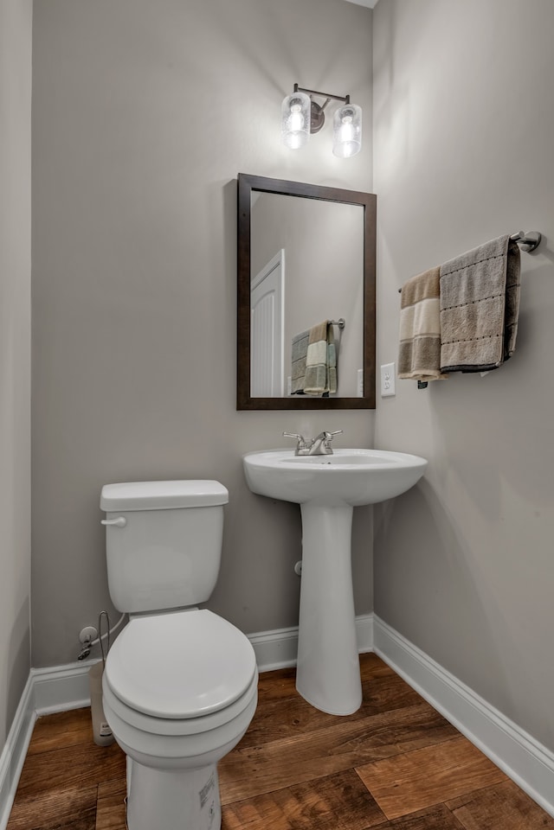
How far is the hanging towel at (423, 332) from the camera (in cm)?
151.0
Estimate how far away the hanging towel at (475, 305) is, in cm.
131.2
